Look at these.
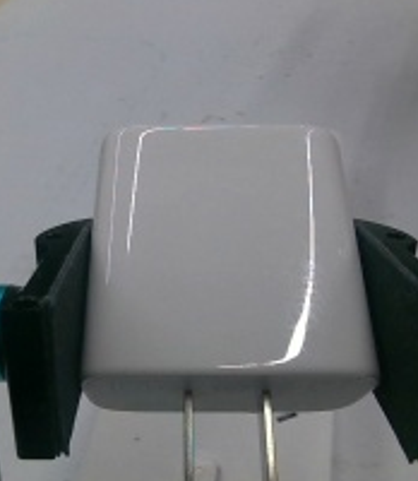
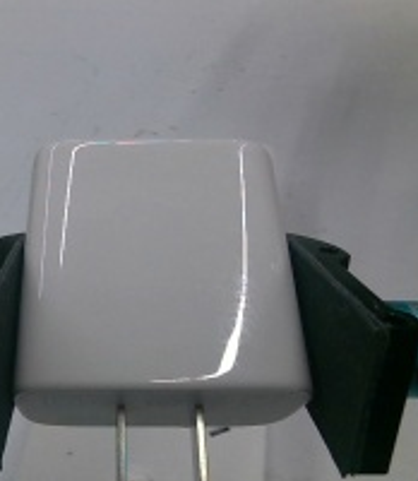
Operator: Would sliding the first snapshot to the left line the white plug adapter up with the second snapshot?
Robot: yes
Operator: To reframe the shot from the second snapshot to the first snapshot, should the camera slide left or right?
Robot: left
